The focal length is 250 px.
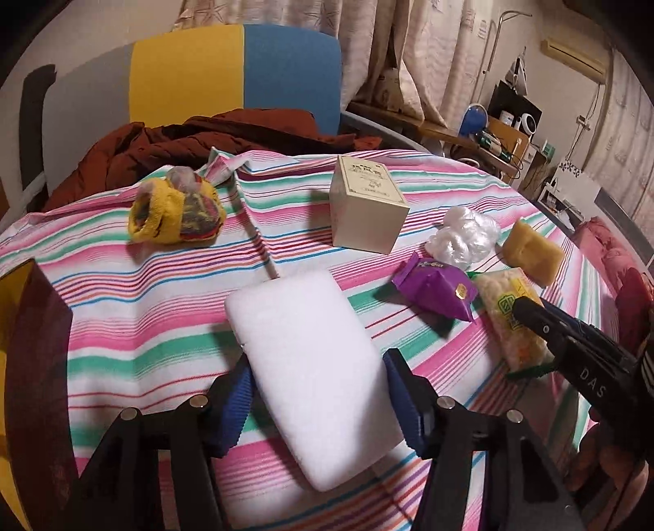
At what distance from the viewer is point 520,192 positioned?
5.636 feet

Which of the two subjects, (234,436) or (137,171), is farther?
(137,171)

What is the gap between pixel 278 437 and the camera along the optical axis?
9.9 centimetres

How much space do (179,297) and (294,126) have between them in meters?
0.407

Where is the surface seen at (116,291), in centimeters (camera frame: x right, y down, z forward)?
(-15.1, 0.4, 14.0)

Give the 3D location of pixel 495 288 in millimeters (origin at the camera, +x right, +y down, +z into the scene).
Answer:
(145, 2, 174)

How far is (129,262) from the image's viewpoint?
16.3 cm

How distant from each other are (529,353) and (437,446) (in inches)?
5.43

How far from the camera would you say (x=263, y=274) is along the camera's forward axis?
16.6 centimetres

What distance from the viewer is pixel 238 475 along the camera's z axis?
0.274ft

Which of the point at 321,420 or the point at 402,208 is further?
the point at 402,208

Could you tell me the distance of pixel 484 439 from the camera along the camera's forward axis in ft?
0.193

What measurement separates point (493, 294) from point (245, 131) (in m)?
0.439

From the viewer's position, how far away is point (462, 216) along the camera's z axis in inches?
9.27

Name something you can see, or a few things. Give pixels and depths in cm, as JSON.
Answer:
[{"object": "brown jacket", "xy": [204, 138], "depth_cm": 34.1}, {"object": "white sponge block", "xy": [311, 347], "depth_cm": 10.5}, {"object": "striped tablecloth", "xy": [143, 319], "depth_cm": 13.1}, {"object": "cluttered desk", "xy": [491, 134], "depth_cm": 135.6}]

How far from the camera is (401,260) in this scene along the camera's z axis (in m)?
0.207

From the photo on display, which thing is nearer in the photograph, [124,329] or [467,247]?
[124,329]

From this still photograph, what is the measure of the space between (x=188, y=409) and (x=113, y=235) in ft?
0.685
